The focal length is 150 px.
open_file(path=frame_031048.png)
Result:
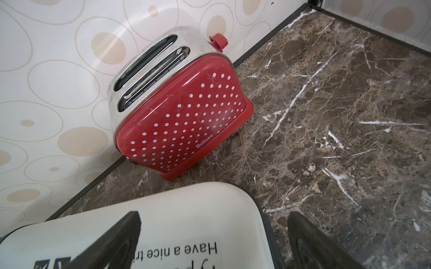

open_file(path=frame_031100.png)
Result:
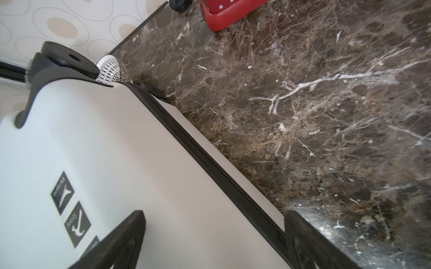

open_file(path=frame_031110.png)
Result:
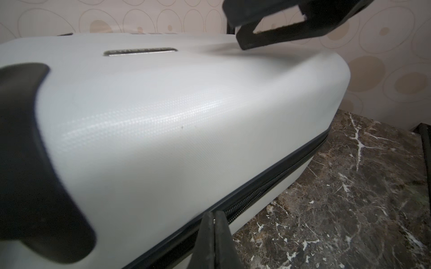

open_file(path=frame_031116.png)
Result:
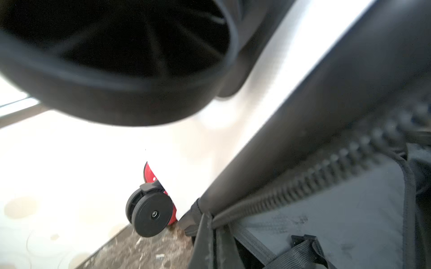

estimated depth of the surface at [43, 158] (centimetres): 39.9
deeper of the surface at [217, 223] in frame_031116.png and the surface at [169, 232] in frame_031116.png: surface at [169, 232] in frame_031116.png
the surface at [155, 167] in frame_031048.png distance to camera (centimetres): 31.6
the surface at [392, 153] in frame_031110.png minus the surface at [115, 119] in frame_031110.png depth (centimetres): 29.0
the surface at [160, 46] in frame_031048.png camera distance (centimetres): 29.2
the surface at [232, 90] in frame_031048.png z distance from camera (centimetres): 28.1
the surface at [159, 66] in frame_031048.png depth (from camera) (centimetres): 25.4
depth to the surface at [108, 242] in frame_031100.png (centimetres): 6.8
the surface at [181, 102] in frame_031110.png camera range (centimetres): 7.9
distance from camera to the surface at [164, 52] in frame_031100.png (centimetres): 37.2
